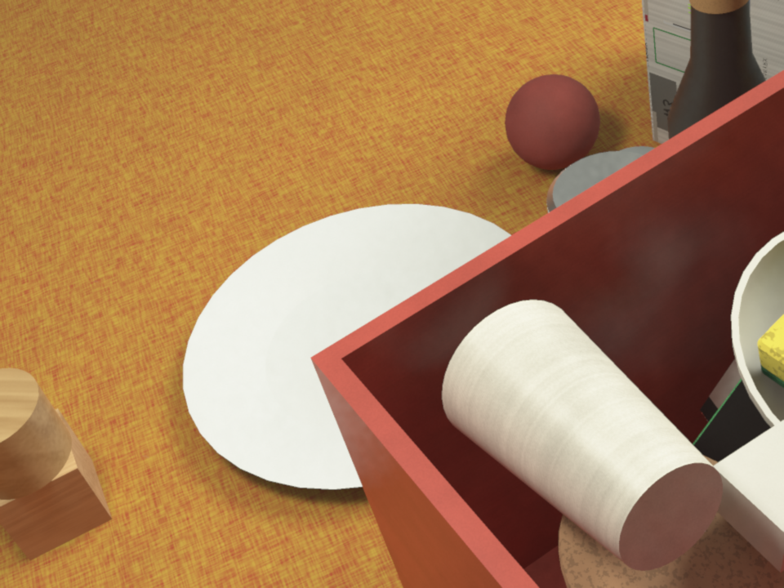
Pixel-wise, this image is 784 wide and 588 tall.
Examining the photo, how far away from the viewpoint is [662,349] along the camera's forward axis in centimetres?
59.3

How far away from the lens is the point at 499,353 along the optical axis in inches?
18.14

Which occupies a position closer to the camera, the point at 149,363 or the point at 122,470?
the point at 122,470

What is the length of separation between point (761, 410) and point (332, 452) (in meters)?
0.30

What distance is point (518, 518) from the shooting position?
0.61 metres

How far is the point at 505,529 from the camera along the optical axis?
60.6cm

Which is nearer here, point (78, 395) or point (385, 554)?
point (385, 554)

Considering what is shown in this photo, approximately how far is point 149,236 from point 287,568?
0.34 meters

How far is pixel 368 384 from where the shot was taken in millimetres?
491

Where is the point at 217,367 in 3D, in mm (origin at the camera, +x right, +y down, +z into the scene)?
(-115, 49, 779)

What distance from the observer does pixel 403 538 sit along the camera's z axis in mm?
516

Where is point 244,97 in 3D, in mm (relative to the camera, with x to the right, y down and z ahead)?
(-127, -170, 1020)

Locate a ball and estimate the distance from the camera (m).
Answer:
(552, 122), 0.816 m

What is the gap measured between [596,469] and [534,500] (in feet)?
0.64

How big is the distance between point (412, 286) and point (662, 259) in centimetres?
27.8

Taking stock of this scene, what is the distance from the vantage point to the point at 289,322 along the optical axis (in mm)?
807

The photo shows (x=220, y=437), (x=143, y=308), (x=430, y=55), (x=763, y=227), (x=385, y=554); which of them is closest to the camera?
(x=763, y=227)

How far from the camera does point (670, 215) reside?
537 mm
